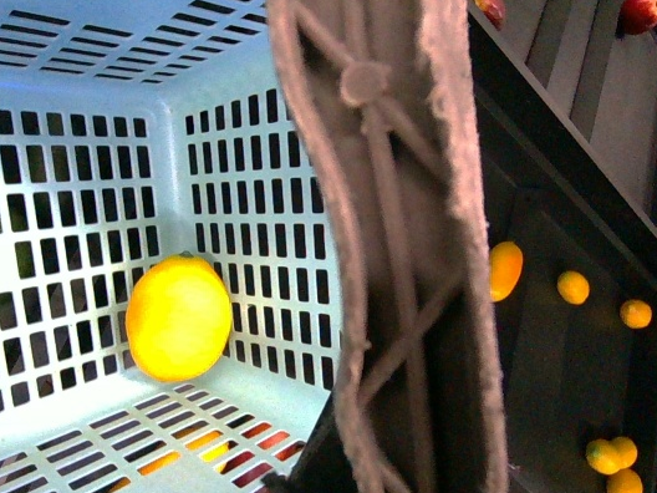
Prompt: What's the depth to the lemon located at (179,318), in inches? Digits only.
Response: 11.6

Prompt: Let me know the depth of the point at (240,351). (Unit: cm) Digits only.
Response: 32.9

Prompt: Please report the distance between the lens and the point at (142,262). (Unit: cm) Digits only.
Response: 31.4

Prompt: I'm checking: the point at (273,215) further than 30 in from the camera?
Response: No

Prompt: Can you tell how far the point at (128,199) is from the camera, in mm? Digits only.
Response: 322

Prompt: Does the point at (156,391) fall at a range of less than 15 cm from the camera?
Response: No

